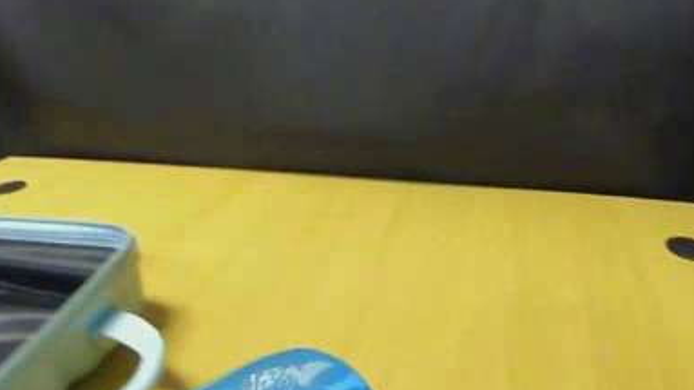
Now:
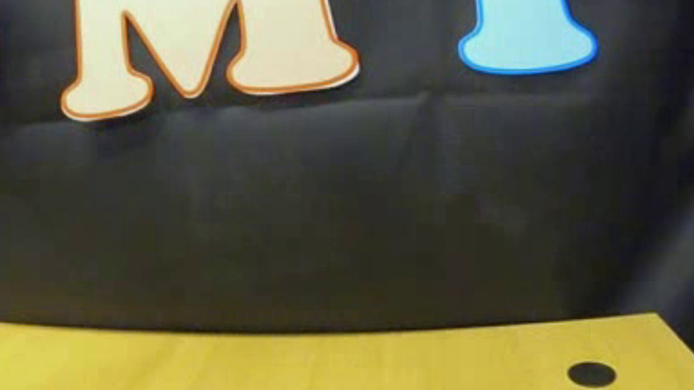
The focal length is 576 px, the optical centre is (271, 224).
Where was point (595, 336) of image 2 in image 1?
[693, 217]
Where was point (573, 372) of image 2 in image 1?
[671, 244]
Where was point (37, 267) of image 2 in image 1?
[129, 99]
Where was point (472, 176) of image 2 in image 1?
[574, 30]
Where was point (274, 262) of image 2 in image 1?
[371, 99]
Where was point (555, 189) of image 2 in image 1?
[655, 56]
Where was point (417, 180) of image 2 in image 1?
[521, 27]
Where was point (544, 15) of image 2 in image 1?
out of view
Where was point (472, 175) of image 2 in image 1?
[574, 29]
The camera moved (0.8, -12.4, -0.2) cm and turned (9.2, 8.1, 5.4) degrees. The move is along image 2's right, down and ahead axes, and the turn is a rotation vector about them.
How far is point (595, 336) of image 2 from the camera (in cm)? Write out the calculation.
Match in image 1: (693, 217)
Lens distortion: too large to triangulate
Estimated depth ≈ 65.1 cm
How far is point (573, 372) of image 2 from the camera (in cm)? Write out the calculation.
Match in image 1: (671, 244)
Lens distortion: too large to triangulate
Estimated depth ≈ 58.0 cm
